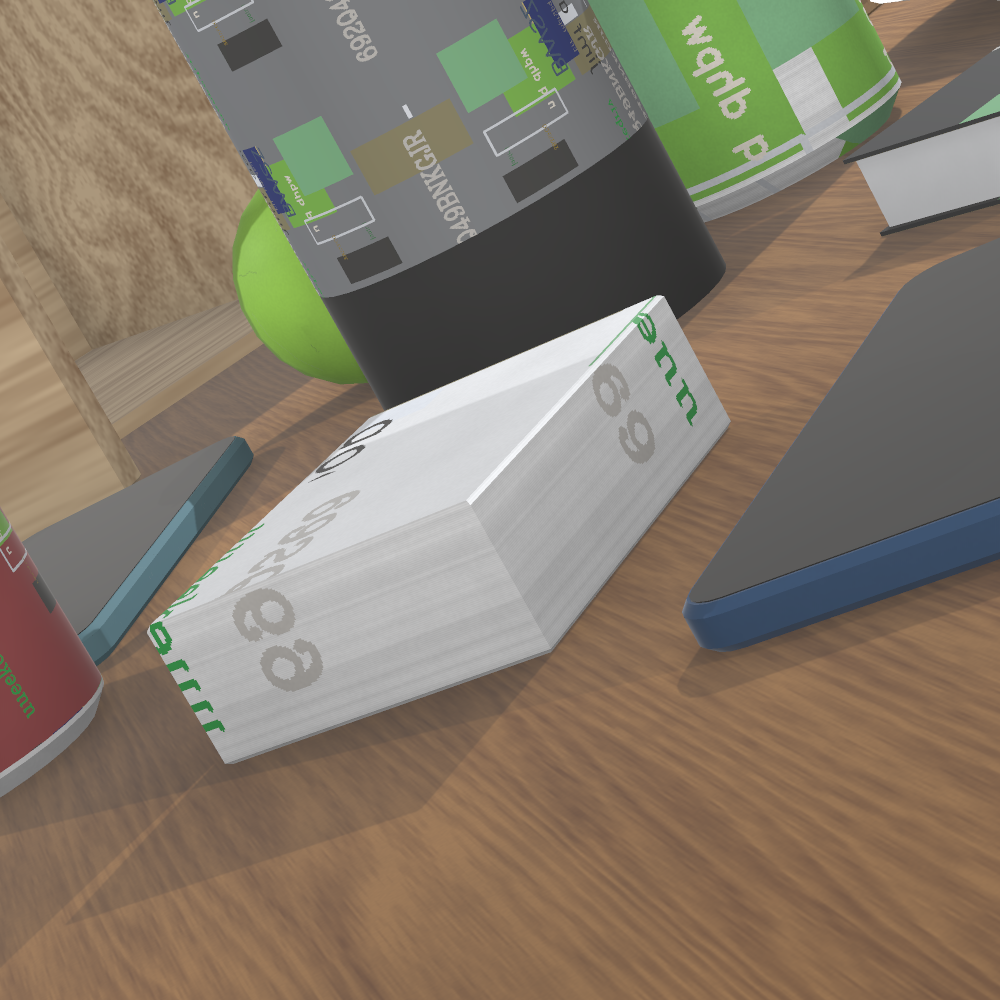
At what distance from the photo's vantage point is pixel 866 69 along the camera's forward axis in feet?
2.36

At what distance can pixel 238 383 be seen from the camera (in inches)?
35.25

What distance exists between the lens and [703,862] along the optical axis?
0.34 meters

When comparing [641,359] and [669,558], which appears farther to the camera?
[641,359]

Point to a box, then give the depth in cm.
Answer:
(445,536), 44.5 cm

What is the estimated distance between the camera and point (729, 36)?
2.303 ft

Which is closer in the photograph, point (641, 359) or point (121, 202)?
point (641, 359)

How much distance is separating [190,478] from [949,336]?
11.81 inches

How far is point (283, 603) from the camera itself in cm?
46.3

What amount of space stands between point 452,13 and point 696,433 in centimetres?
14.7

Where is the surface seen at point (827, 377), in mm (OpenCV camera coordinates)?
(60, -23, 518)

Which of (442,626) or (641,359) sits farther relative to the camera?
(641,359)

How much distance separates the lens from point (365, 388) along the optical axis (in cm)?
76.5

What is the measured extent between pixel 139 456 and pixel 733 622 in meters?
0.48

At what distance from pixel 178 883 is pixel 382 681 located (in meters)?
0.05

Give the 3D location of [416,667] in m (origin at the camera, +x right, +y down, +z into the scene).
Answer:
(-0.014, 0.027, 0.458)

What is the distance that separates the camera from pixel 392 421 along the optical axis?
53.5 cm

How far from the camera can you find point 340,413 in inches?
29.47
